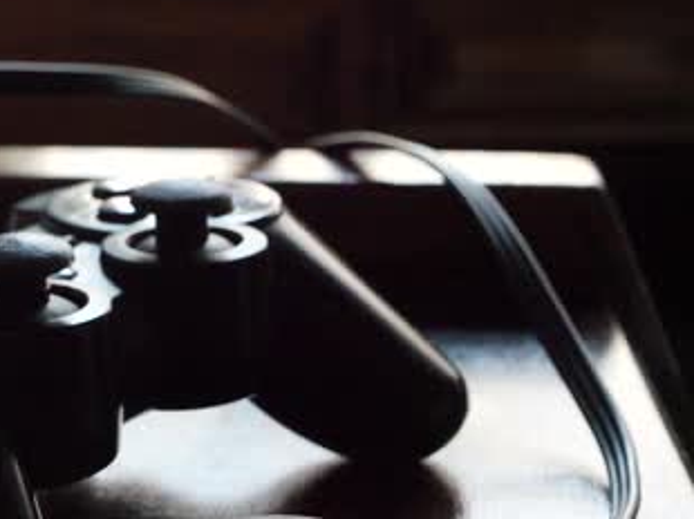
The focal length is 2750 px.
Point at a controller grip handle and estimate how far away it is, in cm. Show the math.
Pixel: (350, 361)
Opposite edges: (265, 229), (426, 455)
Size in pixels = sqrt((426 - 265)^2 + (455 - 229)^2) = 277 px
Real size ≈ 5.2 cm
Distance = focal length * real size / size in pixels = 2750 * 5.2 / 277 = 51.6 cm
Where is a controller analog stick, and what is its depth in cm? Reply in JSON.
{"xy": [16, 269], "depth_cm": 46.2}
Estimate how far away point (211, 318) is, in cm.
49.9
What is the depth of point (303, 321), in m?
0.519
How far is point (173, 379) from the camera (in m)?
0.501
